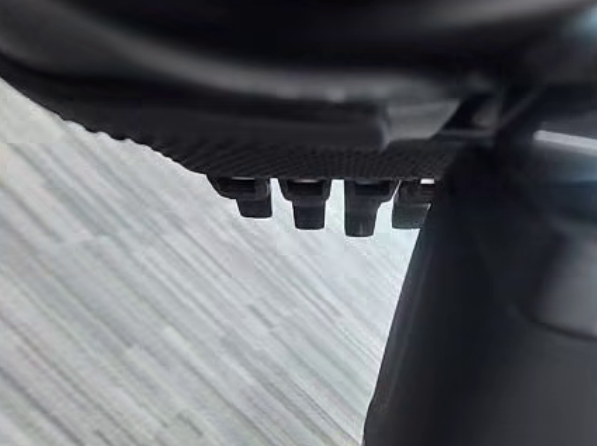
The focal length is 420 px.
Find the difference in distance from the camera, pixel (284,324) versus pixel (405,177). Close to 121.3 centimeters.
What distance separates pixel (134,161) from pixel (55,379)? It comes to 83.4 centimeters.
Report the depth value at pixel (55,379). About 77.5 centimeters from the camera.
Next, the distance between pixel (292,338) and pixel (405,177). Straight line: 124.3 centimeters.
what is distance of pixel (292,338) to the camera Approximately 126.2 centimeters.
